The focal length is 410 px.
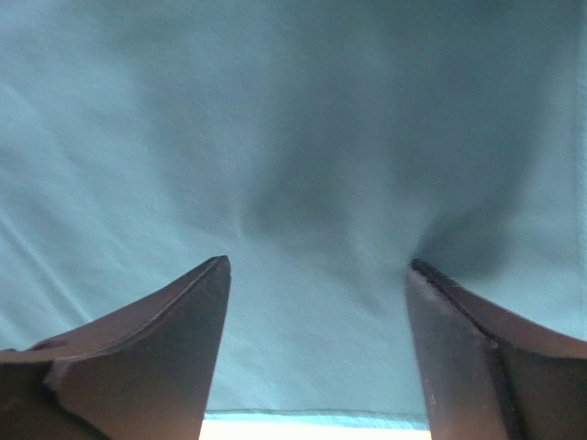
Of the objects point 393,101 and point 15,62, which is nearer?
point 393,101

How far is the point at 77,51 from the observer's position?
5.46 inches

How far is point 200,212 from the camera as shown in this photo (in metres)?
0.164

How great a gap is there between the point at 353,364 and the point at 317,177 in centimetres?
10.1

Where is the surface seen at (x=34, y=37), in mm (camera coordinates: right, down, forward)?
(-86, -61, 140)

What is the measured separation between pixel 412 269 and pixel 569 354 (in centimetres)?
7.7

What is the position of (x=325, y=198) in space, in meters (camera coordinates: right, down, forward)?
(0.012, -0.007, 0.144)

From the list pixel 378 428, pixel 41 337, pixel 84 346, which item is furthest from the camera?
pixel 41 337

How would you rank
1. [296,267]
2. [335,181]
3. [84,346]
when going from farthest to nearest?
1. [296,267]
2. [335,181]
3. [84,346]

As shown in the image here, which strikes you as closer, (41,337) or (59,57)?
(59,57)

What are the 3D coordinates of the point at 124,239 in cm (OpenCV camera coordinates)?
(-7.4, 0.9, 18.5)

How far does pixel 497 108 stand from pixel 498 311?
0.058 metres

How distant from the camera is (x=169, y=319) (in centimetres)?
9.5

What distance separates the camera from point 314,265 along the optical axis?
0.538 ft

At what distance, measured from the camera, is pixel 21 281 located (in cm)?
22.6

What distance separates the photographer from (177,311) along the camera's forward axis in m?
0.100

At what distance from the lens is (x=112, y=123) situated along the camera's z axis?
15.1cm

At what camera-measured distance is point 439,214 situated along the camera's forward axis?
136 mm

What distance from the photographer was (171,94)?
0.139 meters

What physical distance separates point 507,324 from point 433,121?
0.208 feet

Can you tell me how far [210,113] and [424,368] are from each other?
0.349 feet

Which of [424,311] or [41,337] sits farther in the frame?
[41,337]

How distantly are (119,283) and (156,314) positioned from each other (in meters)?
0.122
